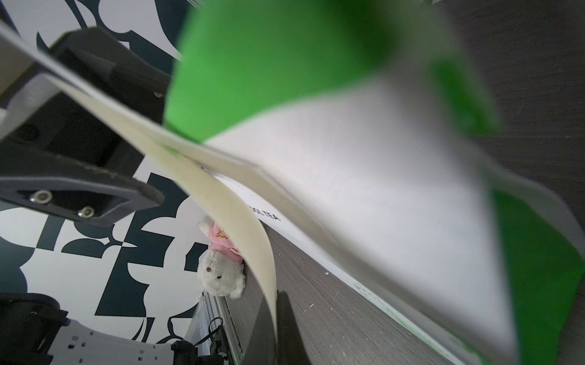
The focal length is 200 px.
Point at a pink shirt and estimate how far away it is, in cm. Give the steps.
Location: (222, 245)
Edges: (209, 232), (235, 261)
Apparent size = √((235 − 209)² + (261 − 232)²) = 39 px
Actual size ≈ 10.4 cm
Depth = focal length × actual size ÷ apparent size = 200 × 10.4 ÷ 39 = 53.3 cm
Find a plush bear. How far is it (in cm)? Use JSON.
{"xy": [220, 270], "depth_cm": 50.8}
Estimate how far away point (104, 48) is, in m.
0.11
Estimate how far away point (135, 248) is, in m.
0.63
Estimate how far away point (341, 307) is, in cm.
29.7
